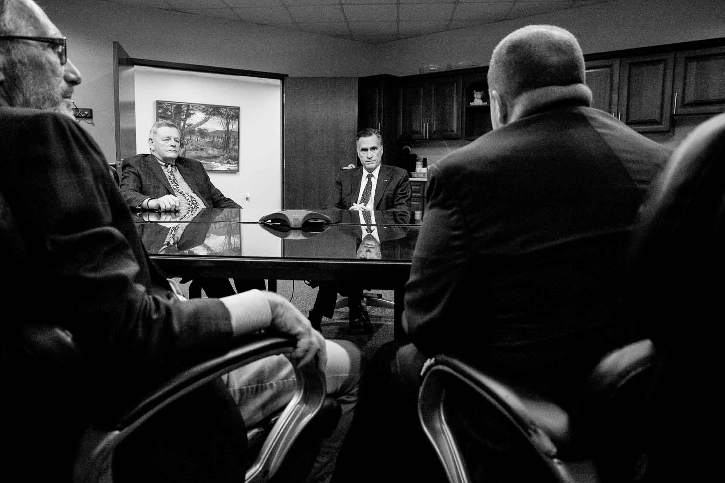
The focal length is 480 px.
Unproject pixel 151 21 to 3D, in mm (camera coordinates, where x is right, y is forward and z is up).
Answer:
(-2445, 5390, 2549)

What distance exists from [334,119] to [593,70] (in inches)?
117

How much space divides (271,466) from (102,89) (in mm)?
5466

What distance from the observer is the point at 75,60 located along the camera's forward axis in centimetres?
500

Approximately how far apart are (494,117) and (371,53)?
6078 millimetres

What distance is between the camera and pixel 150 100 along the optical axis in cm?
639

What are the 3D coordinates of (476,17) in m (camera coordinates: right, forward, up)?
(1.36, 5.70, 2.67)

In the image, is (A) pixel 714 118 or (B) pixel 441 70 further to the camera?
(B) pixel 441 70

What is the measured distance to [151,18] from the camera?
5.38 meters

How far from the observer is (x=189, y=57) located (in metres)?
5.66

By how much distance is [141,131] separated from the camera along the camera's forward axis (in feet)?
21.0

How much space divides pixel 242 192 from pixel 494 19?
4076 mm

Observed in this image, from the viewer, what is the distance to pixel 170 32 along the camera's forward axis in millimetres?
5513

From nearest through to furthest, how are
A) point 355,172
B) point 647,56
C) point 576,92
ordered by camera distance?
point 576,92 → point 355,172 → point 647,56

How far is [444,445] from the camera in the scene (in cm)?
88

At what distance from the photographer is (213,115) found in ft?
22.0

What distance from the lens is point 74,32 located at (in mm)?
4973

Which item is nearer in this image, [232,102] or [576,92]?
[576,92]

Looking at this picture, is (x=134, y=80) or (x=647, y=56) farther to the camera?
(x=134, y=80)

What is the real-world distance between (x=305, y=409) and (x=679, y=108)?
5219 millimetres

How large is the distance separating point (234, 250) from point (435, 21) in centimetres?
536

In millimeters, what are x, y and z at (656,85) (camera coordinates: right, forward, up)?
(2884, 4794, 1541)

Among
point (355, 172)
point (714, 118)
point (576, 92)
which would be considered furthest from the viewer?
point (355, 172)
